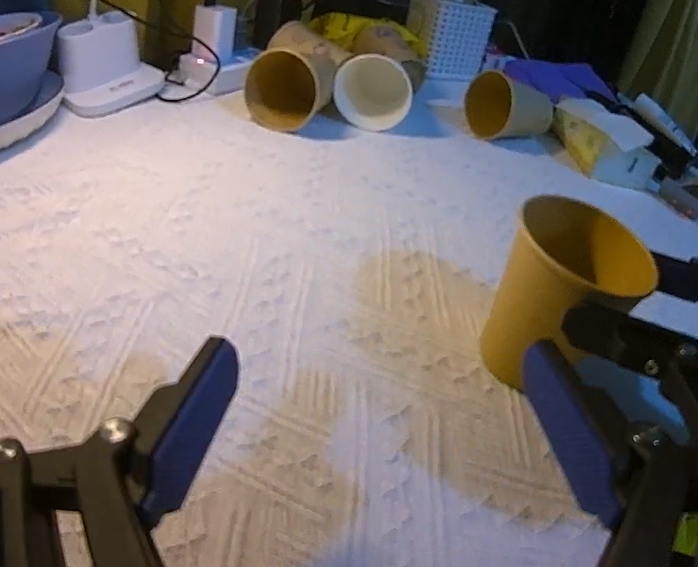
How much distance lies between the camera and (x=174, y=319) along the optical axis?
19.6 centimetres

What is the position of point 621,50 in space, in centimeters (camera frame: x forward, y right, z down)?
(86.9, 73.7, -61.3)

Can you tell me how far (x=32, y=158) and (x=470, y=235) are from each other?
0.340 metres

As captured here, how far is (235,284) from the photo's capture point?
0.724 ft

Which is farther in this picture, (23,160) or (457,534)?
(23,160)

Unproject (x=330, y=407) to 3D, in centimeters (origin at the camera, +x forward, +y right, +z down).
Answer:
(18.0, -0.8, 5.3)

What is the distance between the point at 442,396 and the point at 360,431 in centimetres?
4.3

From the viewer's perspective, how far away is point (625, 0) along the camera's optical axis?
30.77 inches

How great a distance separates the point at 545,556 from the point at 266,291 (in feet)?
0.600

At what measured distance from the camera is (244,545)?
13.0cm

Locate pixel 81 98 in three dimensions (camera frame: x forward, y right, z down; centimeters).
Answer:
(32.6, -25.9, -16.6)

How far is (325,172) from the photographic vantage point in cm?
31.6

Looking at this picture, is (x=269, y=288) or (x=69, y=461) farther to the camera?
(x=269, y=288)

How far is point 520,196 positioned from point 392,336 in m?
0.202

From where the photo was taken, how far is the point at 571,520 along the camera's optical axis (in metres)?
0.149

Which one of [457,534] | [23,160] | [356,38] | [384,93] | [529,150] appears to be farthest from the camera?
[356,38]

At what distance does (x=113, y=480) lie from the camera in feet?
0.214

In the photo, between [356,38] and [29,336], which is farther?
[356,38]

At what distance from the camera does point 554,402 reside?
9.5cm

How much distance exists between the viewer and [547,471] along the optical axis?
0.550ft

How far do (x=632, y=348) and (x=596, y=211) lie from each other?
3.51 inches

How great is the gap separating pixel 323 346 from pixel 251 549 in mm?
102

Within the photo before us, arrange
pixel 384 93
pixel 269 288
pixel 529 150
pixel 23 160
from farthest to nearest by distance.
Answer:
pixel 529 150, pixel 384 93, pixel 23 160, pixel 269 288
